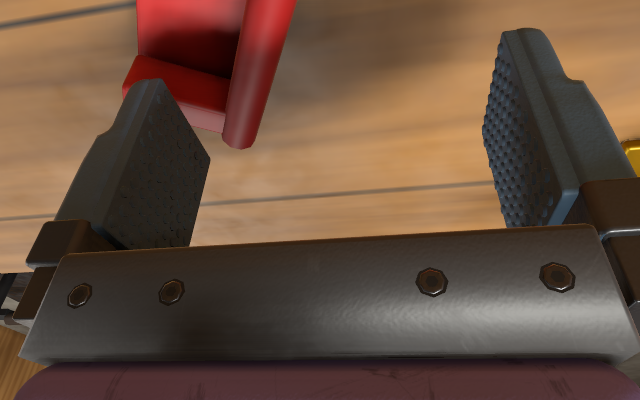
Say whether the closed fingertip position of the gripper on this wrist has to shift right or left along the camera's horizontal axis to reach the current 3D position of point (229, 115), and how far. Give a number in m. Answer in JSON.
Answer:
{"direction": "left", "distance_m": 0.037}

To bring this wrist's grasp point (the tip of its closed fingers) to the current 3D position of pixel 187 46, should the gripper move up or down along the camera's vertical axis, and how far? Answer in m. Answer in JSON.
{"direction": "up", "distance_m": 0.028}

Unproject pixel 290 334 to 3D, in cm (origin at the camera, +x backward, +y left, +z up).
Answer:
(-6.2, 0.4, -2.0)

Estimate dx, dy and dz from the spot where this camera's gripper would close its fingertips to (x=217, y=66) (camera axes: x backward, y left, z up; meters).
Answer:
(-0.032, 0.044, 0.023)

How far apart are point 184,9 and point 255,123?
45 millimetres

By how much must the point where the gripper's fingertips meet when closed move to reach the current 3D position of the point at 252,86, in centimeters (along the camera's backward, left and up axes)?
(-0.9, 2.6, 0.9)

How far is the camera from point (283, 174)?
0.232m

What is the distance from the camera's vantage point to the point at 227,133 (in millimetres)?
158

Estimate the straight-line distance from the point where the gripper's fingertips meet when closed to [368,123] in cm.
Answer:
7.2

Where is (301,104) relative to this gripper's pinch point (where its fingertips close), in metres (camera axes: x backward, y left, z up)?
(-0.060, 0.012, 0.015)

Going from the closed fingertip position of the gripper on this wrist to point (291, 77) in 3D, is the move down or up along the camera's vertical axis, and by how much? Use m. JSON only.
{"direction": "up", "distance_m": 0.023}

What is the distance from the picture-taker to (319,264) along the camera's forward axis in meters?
0.068

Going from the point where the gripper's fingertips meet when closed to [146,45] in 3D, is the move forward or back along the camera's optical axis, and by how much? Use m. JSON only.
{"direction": "forward", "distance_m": 0.026}

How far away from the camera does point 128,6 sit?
15.2cm

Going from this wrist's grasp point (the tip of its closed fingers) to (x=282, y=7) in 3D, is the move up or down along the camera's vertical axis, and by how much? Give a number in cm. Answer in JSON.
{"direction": "up", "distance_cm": 2.4}

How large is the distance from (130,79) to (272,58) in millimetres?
57

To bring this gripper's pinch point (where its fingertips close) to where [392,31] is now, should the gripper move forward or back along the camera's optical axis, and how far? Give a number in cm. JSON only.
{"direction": "forward", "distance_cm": 2.8}

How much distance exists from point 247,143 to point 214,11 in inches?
1.90

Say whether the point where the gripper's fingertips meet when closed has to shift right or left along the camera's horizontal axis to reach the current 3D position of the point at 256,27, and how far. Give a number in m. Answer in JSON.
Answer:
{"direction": "left", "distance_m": 0.022}

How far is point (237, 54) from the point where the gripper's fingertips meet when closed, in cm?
3.5
